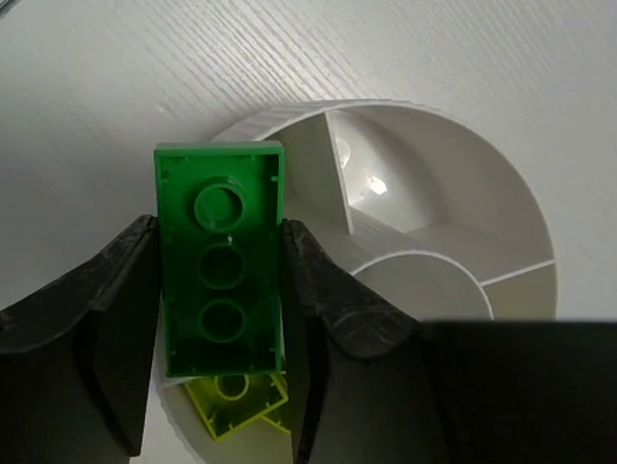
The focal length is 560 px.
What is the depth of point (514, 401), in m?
0.031
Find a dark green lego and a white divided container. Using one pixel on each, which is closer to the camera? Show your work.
Dark green lego: at (219, 189), depth: about 13.8 cm
White divided container: at (410, 200), depth: about 26.7 cm
Depths: 13.8 < 26.7
Answer: dark green lego
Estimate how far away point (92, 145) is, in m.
0.253
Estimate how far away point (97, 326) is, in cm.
8.3
